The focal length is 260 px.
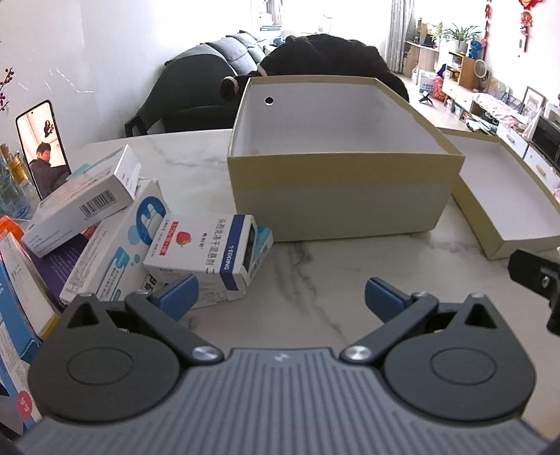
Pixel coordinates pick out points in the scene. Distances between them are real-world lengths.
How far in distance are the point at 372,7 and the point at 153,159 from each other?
15.338ft

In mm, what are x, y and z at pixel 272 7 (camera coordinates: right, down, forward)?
(-154, -3438, 3284)

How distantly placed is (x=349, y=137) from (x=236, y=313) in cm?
35.7

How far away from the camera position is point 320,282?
0.842 feet

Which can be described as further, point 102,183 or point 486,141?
point 486,141

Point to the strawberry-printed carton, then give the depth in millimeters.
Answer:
(207,252), 194 millimeters

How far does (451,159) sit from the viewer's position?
0.698 feet

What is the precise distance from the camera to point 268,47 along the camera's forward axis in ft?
8.546

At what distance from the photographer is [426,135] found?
285 mm

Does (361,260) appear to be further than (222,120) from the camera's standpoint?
No

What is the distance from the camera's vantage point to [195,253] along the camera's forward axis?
19.4cm

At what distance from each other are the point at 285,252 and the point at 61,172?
0.369 meters

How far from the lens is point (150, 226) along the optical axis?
0.686 feet

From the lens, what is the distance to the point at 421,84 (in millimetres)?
3040

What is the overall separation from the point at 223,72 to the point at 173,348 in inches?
45.00

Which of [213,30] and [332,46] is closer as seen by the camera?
[332,46]

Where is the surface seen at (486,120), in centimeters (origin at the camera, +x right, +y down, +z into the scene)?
(213.8, -99.3, 195.2)

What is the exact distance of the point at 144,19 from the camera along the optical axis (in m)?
0.833

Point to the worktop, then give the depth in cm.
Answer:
[315, 280], 25.9 cm

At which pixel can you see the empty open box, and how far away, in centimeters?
(336, 196), 24.3 centimeters
